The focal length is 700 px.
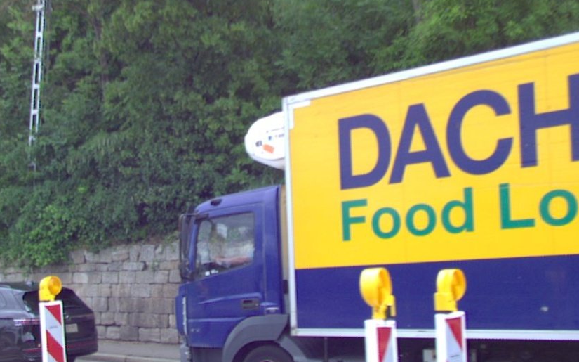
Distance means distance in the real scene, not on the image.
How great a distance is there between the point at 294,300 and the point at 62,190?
957 centimetres

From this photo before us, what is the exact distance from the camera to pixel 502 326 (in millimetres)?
6322

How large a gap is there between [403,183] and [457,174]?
1.64ft

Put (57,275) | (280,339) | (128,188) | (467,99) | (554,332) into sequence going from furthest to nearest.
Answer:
1. (57,275)
2. (128,188)
3. (280,339)
4. (467,99)
5. (554,332)

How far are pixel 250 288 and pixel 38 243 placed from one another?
31.4 ft

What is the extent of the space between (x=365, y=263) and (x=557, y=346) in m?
3.51

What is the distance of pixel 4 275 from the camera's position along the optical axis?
16.4 metres

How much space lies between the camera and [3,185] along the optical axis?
16869 millimetres

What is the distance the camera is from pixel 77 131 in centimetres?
1577

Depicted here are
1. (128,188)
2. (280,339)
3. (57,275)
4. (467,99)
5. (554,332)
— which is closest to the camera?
(554,332)

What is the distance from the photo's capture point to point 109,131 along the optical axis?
55.7 ft

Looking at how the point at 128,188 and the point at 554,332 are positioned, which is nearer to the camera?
the point at 554,332

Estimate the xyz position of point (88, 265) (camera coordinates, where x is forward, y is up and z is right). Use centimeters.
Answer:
(1489, -176, -442)

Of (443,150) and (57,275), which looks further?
(57,275)

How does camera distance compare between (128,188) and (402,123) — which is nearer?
(402,123)

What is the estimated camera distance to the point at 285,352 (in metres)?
7.56

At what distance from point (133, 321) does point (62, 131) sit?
484cm

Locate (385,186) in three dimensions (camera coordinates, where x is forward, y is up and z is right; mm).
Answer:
(6975, -65, 889)

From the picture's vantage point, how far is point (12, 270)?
1631cm

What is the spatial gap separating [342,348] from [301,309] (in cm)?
65

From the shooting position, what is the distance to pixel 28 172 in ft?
54.8

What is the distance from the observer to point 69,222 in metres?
15.4

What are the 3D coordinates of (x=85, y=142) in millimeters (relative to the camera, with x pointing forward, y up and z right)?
(15609, 890, -4632)
